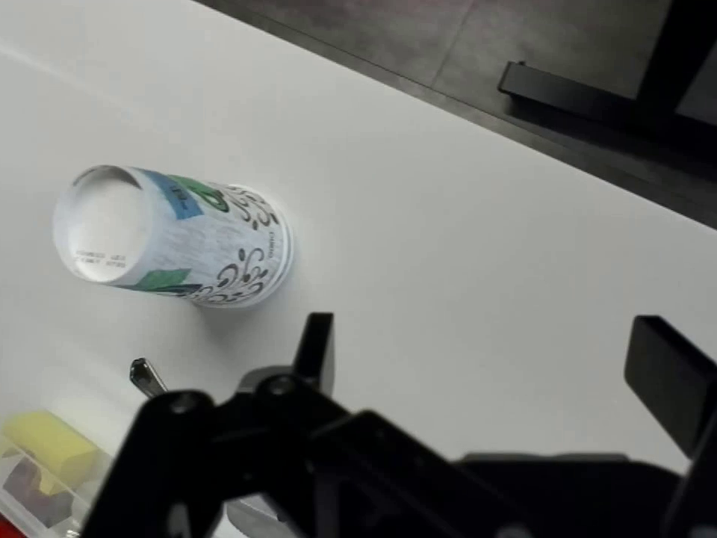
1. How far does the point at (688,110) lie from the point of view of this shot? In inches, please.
39.4
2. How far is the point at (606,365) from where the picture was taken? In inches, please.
11.8
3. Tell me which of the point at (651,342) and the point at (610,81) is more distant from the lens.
point at (610,81)
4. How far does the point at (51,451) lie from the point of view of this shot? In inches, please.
15.5
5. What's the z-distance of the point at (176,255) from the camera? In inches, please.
11.0
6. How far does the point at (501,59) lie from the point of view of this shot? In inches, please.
43.9
